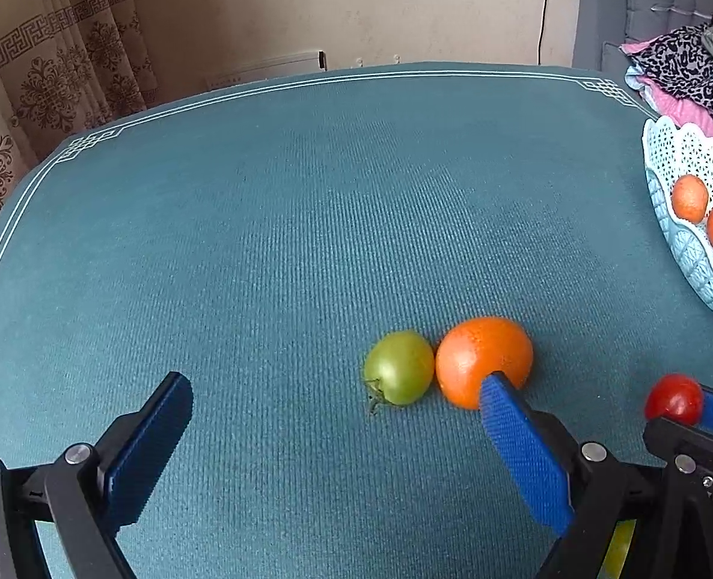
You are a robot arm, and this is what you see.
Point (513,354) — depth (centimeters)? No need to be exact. That's 13 centimeters.
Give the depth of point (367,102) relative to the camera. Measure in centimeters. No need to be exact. 31 centimeters, roughly.
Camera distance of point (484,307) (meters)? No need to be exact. 0.18 meters or so.
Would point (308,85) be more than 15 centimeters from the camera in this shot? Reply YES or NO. YES
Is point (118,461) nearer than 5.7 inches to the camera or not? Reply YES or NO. YES
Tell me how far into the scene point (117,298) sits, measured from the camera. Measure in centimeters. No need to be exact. Looks like 18 centimeters.
